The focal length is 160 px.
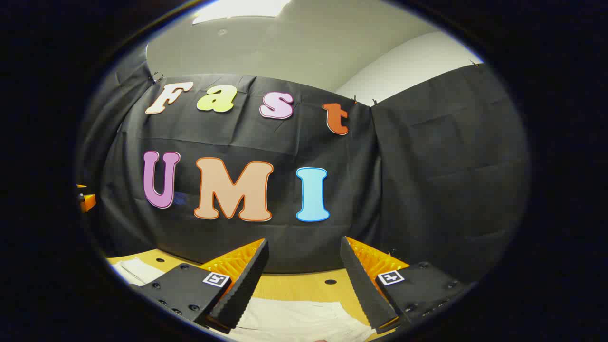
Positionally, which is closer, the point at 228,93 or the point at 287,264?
the point at 287,264

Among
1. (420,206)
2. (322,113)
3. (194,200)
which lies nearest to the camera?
(194,200)

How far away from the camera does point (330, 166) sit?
84.3 cm

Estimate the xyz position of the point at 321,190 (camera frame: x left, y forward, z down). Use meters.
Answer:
(-0.087, 0.771, 0.088)

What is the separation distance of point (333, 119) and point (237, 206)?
0.86 metres

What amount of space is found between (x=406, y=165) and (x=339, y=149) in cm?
48.2

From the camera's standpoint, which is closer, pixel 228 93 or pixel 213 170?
pixel 213 170

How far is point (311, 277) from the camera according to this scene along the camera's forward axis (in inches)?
23.84

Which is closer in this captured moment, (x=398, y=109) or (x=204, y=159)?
(x=204, y=159)

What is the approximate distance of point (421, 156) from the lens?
773mm

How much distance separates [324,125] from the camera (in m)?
0.94

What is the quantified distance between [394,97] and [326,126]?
844 mm

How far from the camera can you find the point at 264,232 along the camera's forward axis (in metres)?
0.62

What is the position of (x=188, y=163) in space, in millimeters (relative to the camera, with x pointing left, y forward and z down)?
(548, 564, -62)

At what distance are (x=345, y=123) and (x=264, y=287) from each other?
1238 mm

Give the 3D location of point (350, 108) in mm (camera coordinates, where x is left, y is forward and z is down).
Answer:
(-389, 1132, -638)

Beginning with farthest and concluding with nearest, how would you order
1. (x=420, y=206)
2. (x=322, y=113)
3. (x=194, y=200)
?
(x=322, y=113), (x=420, y=206), (x=194, y=200)

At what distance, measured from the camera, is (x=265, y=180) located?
68.9 cm

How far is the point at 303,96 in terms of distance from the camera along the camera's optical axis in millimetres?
964

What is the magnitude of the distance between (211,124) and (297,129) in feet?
1.62

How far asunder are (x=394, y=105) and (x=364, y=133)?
0.48m

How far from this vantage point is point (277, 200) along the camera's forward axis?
0.69 m

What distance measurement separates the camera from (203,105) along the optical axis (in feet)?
2.23
